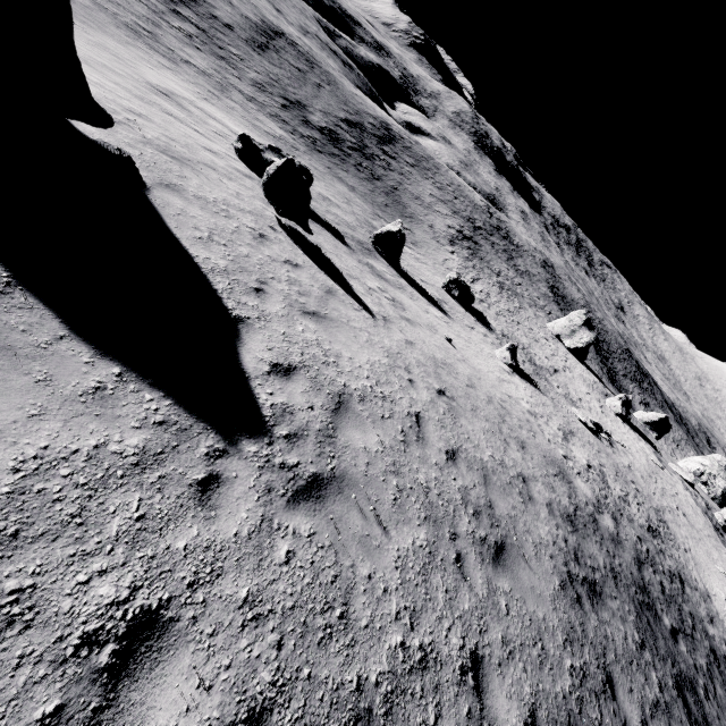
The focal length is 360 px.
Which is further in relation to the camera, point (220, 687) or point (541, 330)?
point (541, 330)

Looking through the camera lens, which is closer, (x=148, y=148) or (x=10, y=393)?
(x=10, y=393)

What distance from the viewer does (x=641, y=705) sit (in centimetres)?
697

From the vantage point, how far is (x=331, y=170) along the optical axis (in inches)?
1280

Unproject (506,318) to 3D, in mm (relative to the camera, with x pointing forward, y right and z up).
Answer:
(38188, 15096, 4714)

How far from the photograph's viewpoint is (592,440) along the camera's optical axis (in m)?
21.8

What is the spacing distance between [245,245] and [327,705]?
301 inches

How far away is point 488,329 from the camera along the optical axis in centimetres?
2738

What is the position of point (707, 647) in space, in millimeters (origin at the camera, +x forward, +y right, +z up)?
(12047, 11426, -9430)

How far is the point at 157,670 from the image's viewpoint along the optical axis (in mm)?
2633

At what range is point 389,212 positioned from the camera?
3750 cm

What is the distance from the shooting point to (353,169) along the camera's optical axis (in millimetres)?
36781

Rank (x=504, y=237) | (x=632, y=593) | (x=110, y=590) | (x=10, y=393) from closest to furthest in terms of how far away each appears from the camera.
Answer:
(x=110, y=590)
(x=10, y=393)
(x=632, y=593)
(x=504, y=237)

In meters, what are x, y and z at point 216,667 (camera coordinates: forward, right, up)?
(2.86, -1.16, -2.40)

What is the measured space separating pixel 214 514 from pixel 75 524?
112 centimetres

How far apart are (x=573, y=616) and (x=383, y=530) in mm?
5131

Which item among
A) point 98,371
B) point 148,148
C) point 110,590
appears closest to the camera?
point 110,590

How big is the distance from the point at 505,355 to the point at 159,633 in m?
22.3

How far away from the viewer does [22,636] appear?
232 centimetres

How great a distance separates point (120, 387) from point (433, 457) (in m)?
5.39

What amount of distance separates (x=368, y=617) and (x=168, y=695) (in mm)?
2090

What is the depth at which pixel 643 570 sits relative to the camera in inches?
477

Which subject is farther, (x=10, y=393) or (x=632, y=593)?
(x=632, y=593)
